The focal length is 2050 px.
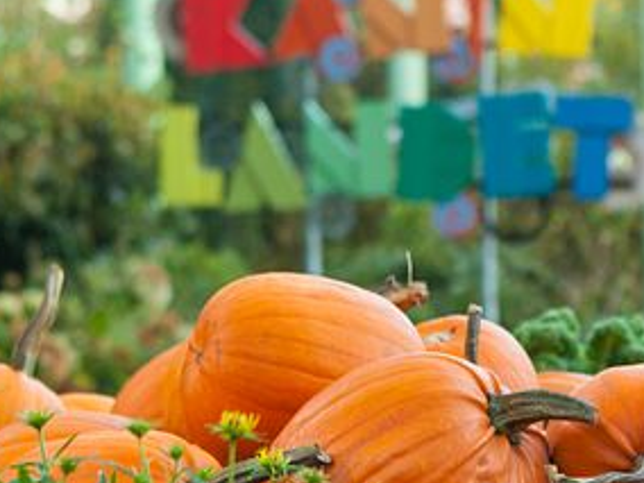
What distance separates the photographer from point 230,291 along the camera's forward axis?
252 centimetres

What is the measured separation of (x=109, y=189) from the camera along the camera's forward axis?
19563mm

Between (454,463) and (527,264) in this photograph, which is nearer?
(454,463)

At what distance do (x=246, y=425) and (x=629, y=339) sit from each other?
162 centimetres

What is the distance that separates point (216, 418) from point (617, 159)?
7.66 m

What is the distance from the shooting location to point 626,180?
9.53 meters

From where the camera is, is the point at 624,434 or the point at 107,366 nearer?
the point at 624,434

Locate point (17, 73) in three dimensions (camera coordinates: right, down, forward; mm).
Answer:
(-2930, -1610, 20221)

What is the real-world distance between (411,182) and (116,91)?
9685mm

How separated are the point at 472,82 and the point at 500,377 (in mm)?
22458

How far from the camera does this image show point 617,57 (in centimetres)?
2369

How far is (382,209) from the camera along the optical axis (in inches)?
832

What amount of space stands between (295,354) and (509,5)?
34.3ft

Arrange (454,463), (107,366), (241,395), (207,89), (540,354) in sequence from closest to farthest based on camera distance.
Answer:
(454,463) → (241,395) → (540,354) → (107,366) → (207,89)

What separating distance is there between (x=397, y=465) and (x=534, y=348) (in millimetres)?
1199

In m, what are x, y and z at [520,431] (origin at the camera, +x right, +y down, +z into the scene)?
(0.21, 0.20, 2.12)

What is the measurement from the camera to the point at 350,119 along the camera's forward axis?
23.4m

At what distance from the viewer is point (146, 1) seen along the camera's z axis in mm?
26413

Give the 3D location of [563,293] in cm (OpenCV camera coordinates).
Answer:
(220, 47, 1861)

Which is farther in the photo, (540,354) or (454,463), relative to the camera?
(540,354)

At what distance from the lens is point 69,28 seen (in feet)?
93.2

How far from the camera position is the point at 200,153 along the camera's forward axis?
15.1m

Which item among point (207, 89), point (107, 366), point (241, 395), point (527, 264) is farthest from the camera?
point (207, 89)
